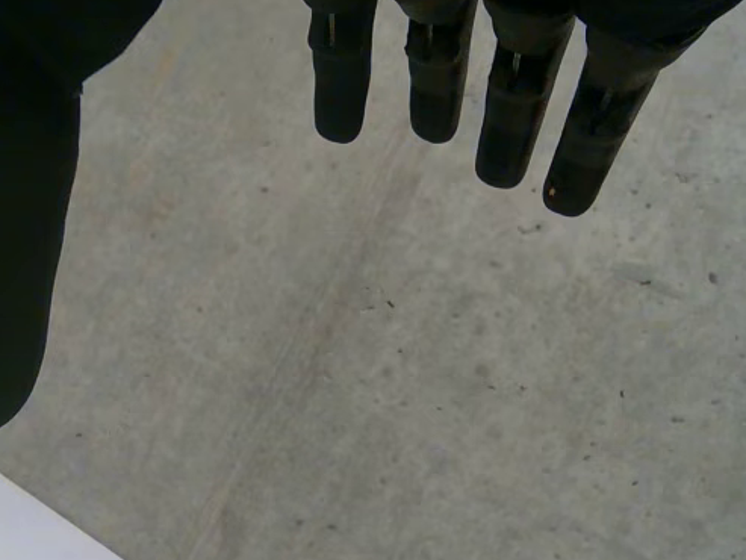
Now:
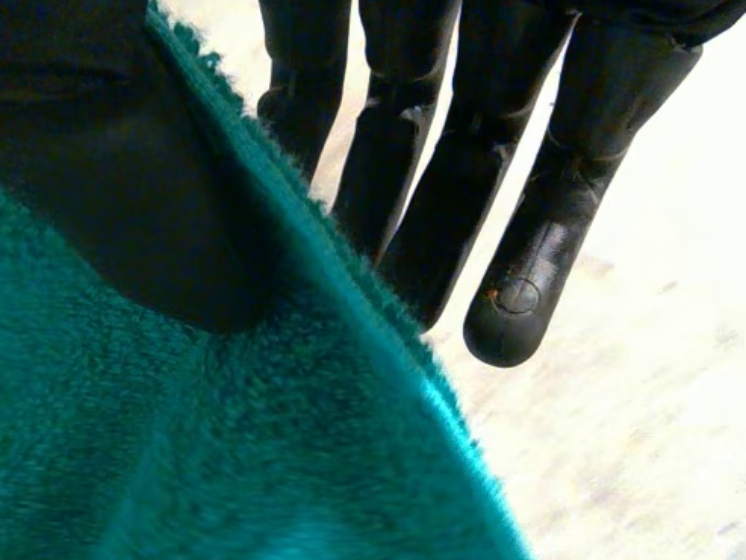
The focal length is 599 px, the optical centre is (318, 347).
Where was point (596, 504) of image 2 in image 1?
[730, 508]
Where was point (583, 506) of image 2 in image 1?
[717, 514]
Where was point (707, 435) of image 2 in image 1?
out of view
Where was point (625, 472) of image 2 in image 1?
out of view
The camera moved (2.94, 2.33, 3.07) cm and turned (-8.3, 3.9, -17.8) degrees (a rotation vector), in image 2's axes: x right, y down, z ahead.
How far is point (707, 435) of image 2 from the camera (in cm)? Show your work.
In image 1: out of view, so can't triangulate
Estimated depth ≈ 59.1 cm
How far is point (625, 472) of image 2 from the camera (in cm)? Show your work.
In image 1: out of view, so can't triangulate
Estimated depth ≈ 60.1 cm
